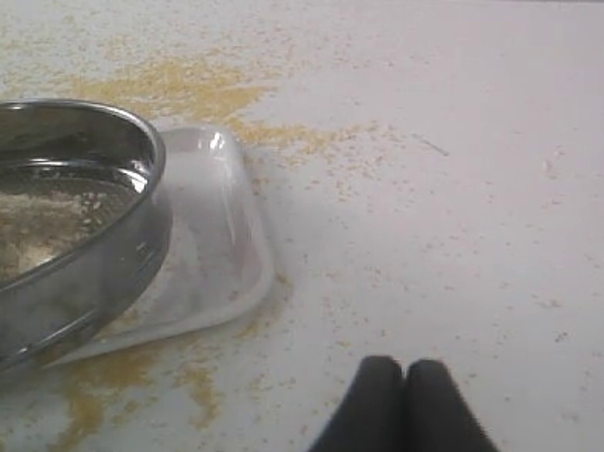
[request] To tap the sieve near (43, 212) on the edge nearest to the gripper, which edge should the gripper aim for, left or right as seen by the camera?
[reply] right
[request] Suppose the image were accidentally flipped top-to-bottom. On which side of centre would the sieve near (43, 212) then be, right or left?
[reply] left
